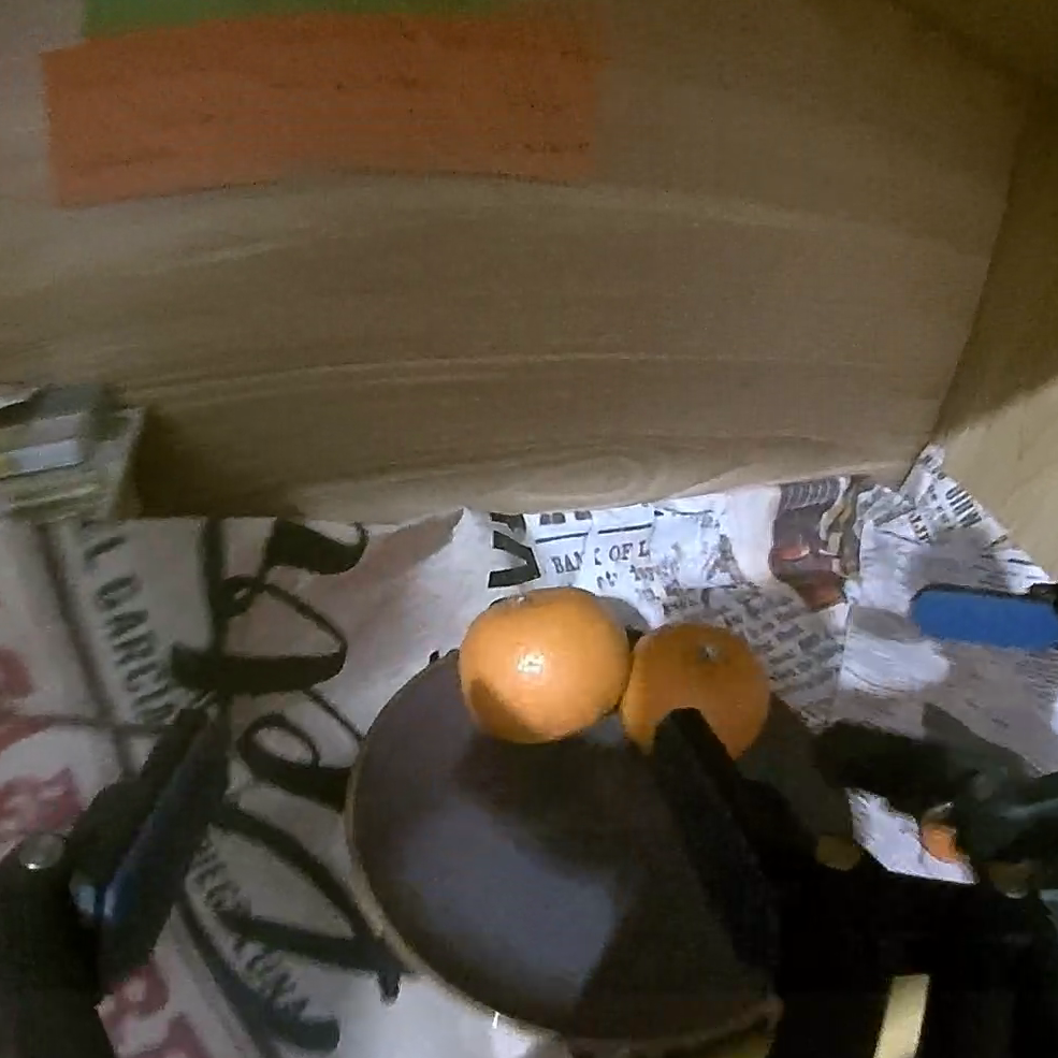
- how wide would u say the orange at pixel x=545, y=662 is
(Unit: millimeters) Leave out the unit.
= 66
